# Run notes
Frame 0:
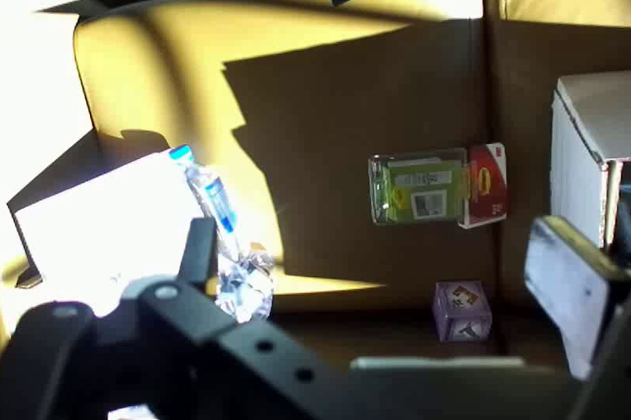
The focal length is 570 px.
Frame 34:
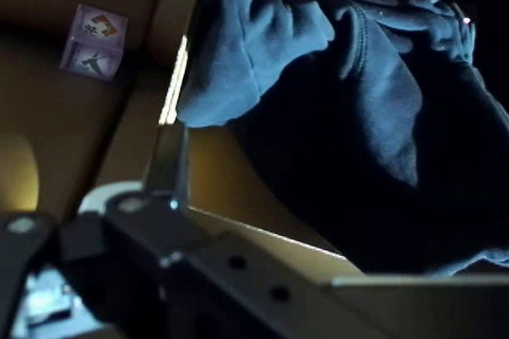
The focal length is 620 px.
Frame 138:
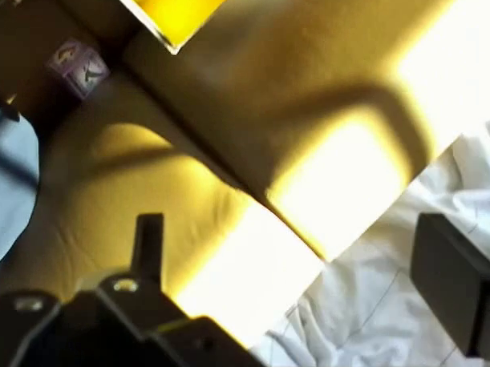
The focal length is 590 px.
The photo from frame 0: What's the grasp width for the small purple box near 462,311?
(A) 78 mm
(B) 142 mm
(A)
